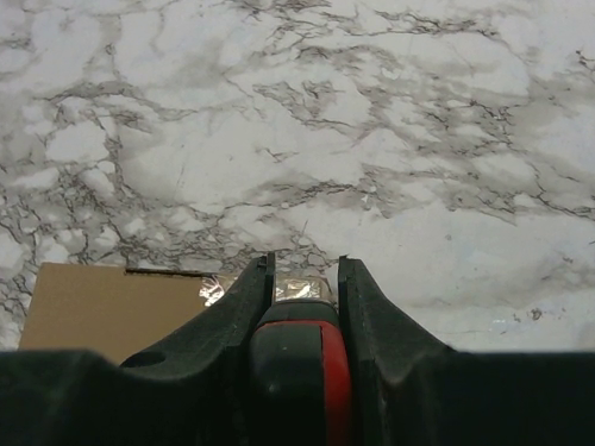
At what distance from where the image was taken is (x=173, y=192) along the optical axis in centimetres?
37.4

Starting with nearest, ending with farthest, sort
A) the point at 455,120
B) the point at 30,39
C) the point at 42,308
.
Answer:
the point at 42,308 < the point at 455,120 < the point at 30,39

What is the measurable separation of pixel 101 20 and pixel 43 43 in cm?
6.0

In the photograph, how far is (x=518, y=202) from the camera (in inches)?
12.48

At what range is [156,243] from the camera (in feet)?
1.19

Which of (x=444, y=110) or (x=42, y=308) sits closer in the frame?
(x=42, y=308)

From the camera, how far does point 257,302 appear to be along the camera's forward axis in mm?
116

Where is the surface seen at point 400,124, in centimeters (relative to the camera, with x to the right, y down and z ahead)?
(7.9, -7.6, 35.2)

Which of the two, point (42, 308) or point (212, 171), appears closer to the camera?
point (42, 308)

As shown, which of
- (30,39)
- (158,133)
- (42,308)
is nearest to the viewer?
(42,308)

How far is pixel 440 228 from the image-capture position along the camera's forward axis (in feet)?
1.06

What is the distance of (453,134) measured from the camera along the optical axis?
0.34 metres

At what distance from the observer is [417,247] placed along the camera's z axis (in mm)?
322

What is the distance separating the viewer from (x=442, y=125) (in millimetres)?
346

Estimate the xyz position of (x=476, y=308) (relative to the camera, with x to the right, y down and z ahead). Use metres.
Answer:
(0.119, 0.057, 0.303)

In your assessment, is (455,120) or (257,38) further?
(257,38)

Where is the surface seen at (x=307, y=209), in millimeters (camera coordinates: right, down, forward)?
(8, -10, 347)

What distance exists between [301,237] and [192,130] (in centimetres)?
13.3

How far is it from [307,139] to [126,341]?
191 mm

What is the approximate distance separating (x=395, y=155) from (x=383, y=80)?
6.7 cm

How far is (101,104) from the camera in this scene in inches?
16.32

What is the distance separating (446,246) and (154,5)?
0.34 metres

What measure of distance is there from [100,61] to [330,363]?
423 millimetres
